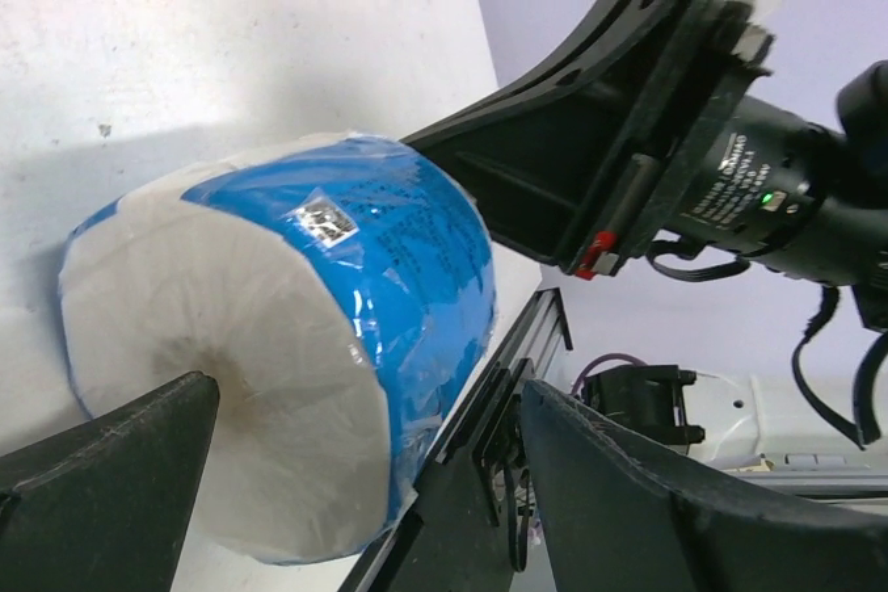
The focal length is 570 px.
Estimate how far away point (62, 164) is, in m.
0.18
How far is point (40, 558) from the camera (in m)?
0.07
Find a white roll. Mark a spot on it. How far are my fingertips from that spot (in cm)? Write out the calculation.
Where the fingertips would meet: pixel (365, 387), depth ≈ 14.9 cm
White roll: pixel (282, 272), depth ≈ 12.6 cm
Forward = object depth − fingertip depth = 12.6 − 14.9 = -2.3 cm
Right of the fingertips ≈ -1.8 cm
Down from the fingertips ≈ -2.8 cm
Straight-line distance = √(forward² + right² + down²) = √((-2.3)² + (-1.8)² + (-2.8)²) = 4.0 cm
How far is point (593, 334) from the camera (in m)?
0.78
